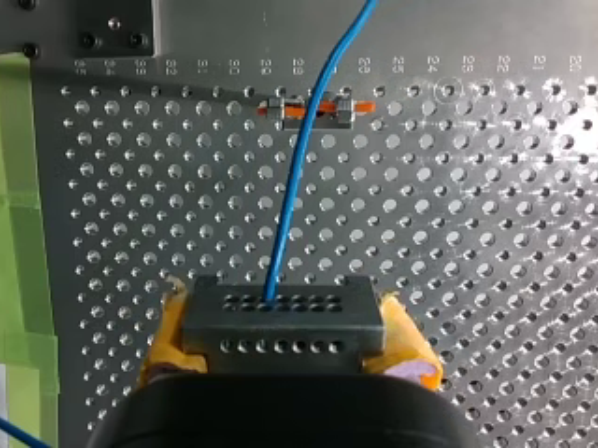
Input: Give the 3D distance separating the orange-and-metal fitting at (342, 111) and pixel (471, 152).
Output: distance from the orange-and-metal fitting at (342, 111) to pixel (471, 152) is roughly 0.180 m
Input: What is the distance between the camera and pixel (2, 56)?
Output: Pixel (2, 56) has a depth from the camera of 0.359 m.
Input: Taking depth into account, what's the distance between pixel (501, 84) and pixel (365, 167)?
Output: The straight-line distance between pixel (501, 84) and pixel (365, 167) is 0.092 m.
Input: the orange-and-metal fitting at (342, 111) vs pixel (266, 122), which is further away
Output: Of the orange-and-metal fitting at (342, 111) and pixel (266, 122), the one farther from the camera is pixel (266, 122).
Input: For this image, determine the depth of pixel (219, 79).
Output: The distance between the lens and pixel (219, 79) is 0.353 m.
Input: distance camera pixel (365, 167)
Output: The scene depth at pixel (365, 167) is 0.356 m.
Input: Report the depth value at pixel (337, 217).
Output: Seen from the camera, pixel (337, 217) lies at a depth of 0.364 m.
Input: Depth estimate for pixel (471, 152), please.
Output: In this image, the depth of pixel (471, 152) is roughly 0.350 m.
